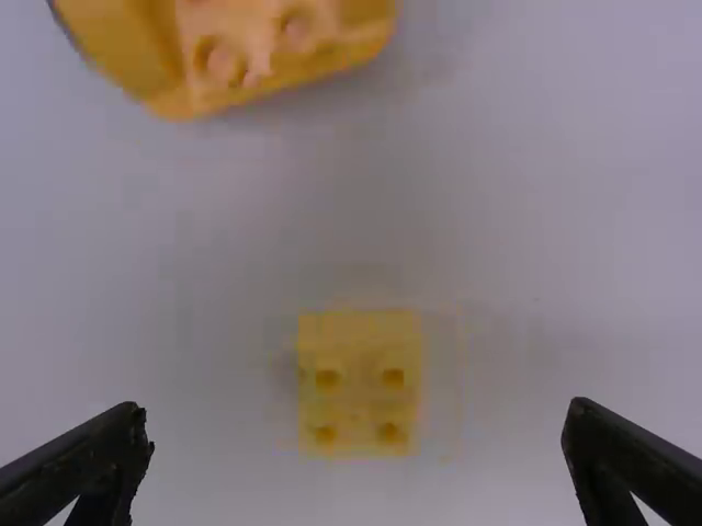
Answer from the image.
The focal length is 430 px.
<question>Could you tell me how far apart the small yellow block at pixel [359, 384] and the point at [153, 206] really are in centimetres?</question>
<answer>6.7 cm</answer>
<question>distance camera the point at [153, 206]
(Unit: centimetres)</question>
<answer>10.7 cm</answer>
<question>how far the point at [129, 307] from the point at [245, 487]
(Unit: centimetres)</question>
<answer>7.1 cm</answer>
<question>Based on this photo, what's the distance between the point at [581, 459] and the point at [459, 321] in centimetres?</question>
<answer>4.5 cm</answer>
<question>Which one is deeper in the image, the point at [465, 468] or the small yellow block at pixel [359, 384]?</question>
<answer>the point at [465, 468]</answer>
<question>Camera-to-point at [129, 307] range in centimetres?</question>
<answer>11.7 cm</answer>
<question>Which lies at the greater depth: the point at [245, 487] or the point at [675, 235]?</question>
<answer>the point at [245, 487]</answer>
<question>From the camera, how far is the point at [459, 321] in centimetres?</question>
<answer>12.1 cm</answer>
